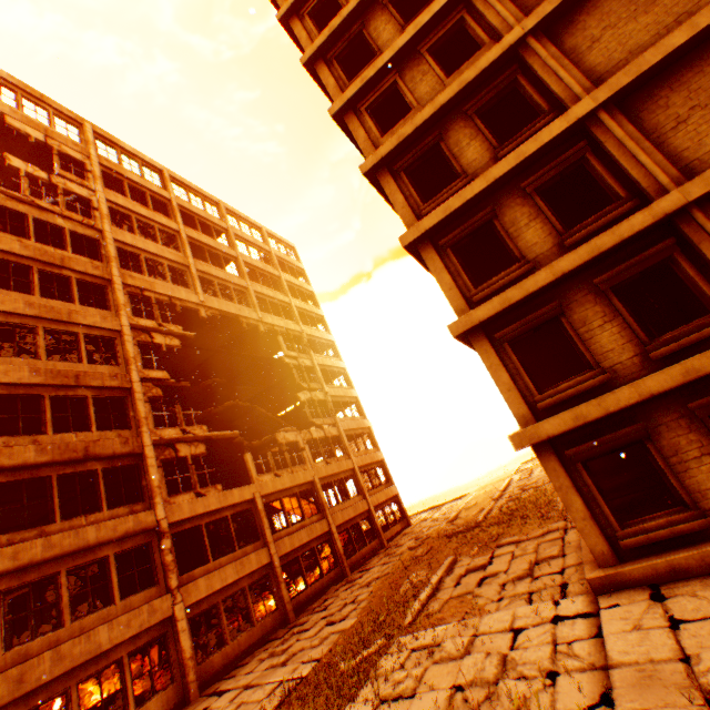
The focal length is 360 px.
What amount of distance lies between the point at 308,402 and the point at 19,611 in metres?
20.6

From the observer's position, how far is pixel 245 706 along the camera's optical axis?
9789 mm

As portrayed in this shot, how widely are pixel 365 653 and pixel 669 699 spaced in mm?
6863

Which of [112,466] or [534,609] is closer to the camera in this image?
[534,609]

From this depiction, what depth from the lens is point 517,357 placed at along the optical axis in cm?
886

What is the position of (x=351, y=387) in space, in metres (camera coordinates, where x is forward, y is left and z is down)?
(33.03, 0.36, 3.05)

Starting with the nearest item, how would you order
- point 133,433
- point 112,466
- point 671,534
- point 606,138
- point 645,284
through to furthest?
point 671,534, point 606,138, point 645,284, point 112,466, point 133,433

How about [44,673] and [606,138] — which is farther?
[44,673]

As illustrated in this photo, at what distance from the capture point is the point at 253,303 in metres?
26.8

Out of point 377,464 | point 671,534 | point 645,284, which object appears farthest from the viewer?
point 377,464

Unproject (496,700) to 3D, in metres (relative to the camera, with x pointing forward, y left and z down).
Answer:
(5.54, -2.21, 5.39)

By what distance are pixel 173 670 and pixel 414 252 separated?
1592cm

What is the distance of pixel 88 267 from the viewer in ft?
55.6

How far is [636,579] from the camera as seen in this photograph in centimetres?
691

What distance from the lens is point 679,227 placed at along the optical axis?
7.39m

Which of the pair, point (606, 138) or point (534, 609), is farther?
point (606, 138)

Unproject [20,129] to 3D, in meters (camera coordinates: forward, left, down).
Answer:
(17.89, 16.86, -11.38)

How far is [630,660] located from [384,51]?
16502mm

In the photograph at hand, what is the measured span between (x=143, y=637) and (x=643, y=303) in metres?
20.3

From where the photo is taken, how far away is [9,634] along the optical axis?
1917 centimetres

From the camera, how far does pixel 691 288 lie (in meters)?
7.36

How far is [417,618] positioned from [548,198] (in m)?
12.9

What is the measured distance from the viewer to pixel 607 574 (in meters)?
7.14
